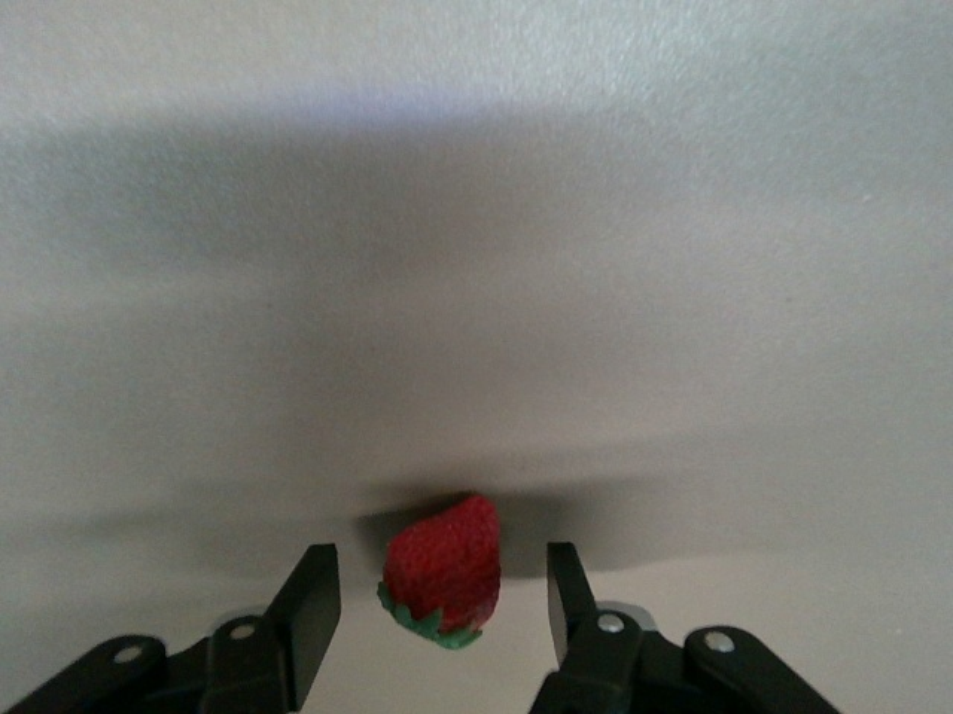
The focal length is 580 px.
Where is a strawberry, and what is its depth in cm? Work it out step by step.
Pixel: (441, 588)
Endpoints: (427, 638), (460, 499)
Size in the image = √((460 − 427)² + (638 − 499)²) = 143 px
True size ≈ 3.5 cm
Distance from the camera = focal length × true size / size in the image = 580 × 3.5 / 143 = 14.2 cm
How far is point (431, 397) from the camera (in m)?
0.147
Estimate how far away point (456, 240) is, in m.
0.132
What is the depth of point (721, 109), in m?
0.121
